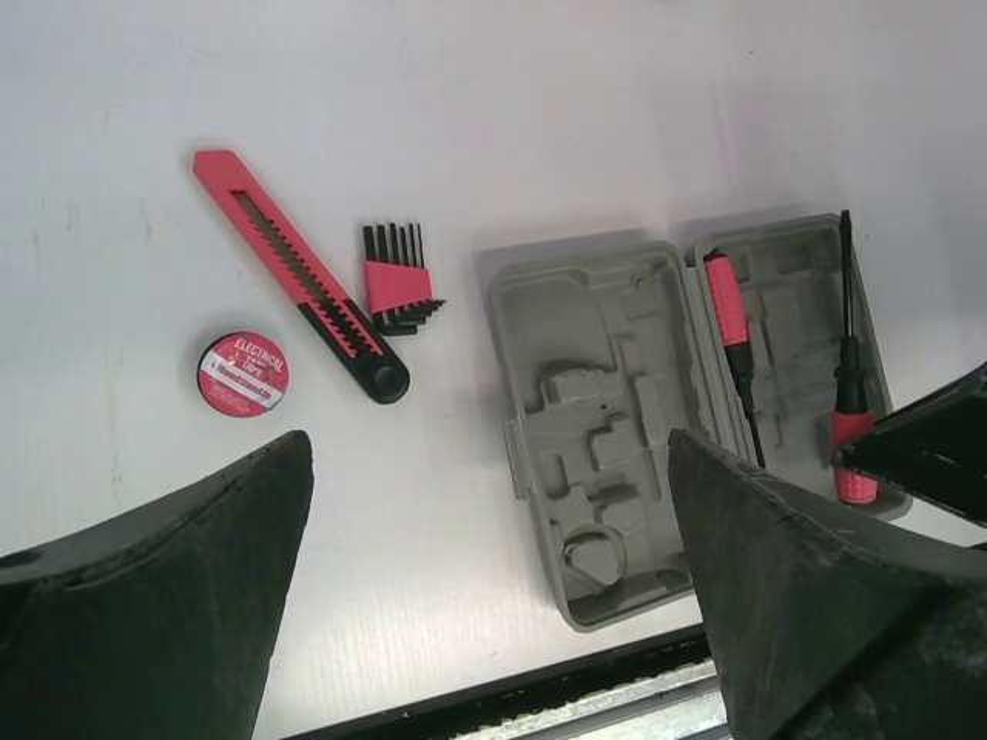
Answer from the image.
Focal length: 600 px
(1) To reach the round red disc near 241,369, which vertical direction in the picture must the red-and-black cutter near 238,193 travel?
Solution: Down
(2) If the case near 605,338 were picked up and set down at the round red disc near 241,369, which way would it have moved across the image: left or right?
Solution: Left
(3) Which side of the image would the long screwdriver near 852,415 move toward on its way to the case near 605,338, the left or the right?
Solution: Left
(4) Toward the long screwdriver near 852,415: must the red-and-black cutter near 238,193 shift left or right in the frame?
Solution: Right
